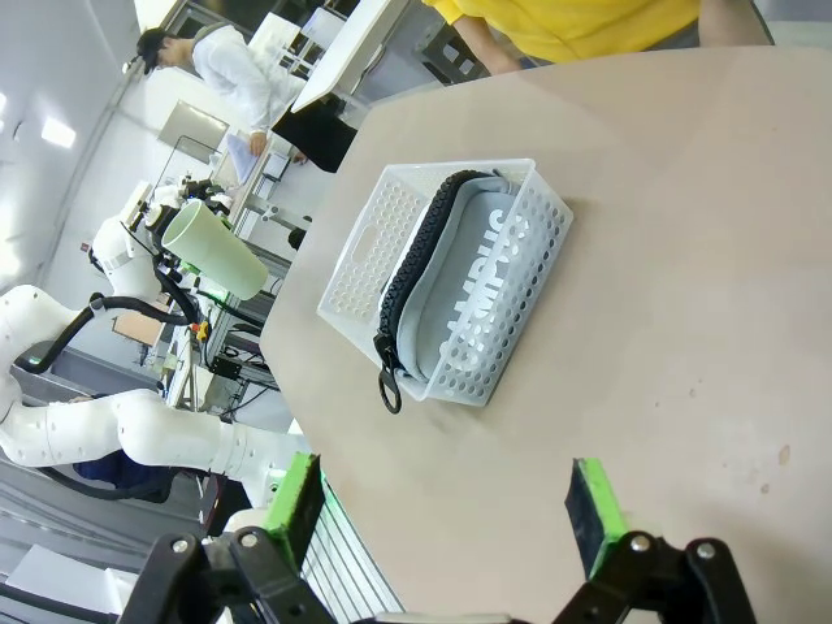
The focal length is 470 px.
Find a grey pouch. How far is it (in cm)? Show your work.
Position in the image: (425, 289)
Opposite edges: (381, 392), (484, 173)
Size in pixels = √((484 - 381)² + (392 - 173)²) = 242 px
Physical size ≈ 21.6 cm
Distance = focal length · physical size / size in pixels = 470 · 21.6 / 242 = 42.0 cm
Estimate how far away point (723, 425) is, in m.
0.24
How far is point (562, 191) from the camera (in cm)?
42.4
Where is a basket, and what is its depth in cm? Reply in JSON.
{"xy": [521, 243], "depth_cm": 37.3}
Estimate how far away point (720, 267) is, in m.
0.27
